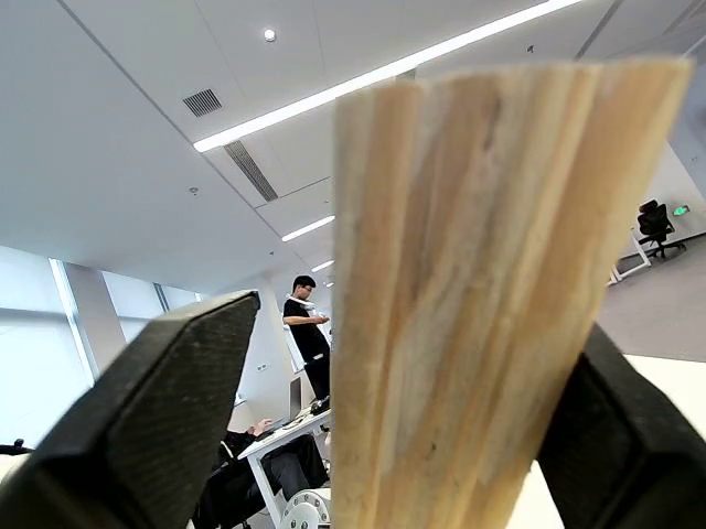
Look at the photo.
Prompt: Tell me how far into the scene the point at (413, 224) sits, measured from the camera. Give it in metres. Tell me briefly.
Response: 0.063 m from the camera.

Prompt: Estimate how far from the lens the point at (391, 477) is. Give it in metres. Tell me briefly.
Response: Estimated at 0.076 m.

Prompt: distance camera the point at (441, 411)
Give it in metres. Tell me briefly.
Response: Estimated at 0.068 m.

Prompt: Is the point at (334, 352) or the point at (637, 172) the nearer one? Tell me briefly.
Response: Looks like the point at (637, 172).

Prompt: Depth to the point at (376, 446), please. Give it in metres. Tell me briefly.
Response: 0.075 m from the camera.

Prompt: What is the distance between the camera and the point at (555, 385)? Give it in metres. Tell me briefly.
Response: Depth: 0.064 m.

